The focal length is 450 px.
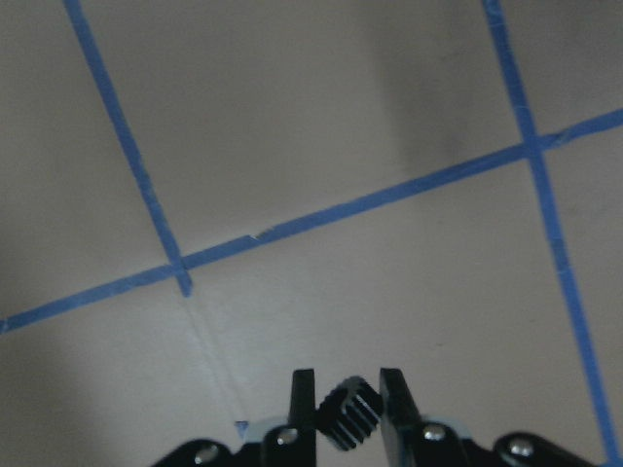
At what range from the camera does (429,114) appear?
0.28 meters

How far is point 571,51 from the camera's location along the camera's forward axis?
274 mm

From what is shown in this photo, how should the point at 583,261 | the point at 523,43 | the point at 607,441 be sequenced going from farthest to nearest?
the point at 607,441
the point at 583,261
the point at 523,43

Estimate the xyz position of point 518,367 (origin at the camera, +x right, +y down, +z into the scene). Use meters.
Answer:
(0.142, 0.093, 0.314)

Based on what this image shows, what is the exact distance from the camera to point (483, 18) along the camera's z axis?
10.75 inches

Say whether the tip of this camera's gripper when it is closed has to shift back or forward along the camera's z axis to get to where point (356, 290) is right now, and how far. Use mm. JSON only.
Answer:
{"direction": "forward", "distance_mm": 149}

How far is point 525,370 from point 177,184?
0.885 feet

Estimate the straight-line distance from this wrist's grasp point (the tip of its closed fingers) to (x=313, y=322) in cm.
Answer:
15.5

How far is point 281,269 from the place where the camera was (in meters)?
0.31

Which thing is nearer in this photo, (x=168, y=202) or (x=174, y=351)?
(x=168, y=202)

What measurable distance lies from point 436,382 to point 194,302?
0.18m

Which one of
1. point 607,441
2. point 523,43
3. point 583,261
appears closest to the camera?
point 523,43

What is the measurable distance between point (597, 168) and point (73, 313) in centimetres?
36.6

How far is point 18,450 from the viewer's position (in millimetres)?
345

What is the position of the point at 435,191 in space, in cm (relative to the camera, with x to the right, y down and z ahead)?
(7.9, -2.8, 29.4)

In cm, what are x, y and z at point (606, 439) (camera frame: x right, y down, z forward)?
(21.0, 14.8, 32.1)

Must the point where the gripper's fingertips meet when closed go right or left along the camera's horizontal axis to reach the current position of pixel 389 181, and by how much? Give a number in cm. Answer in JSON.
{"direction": "right", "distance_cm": 3.8}

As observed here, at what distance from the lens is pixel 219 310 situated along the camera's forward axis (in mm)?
316

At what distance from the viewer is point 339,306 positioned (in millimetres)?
312

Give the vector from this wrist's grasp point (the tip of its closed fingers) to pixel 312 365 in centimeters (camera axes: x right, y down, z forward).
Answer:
(-1.2, 3.6, 16.1)

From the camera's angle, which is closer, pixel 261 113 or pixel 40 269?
pixel 261 113

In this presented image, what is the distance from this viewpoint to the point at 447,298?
1.008ft

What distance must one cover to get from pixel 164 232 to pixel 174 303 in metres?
0.05

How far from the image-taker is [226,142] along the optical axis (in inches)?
11.55

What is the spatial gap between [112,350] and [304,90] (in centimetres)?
22.6

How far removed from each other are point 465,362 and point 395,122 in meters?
0.17

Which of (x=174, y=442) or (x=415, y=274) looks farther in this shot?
(x=174, y=442)
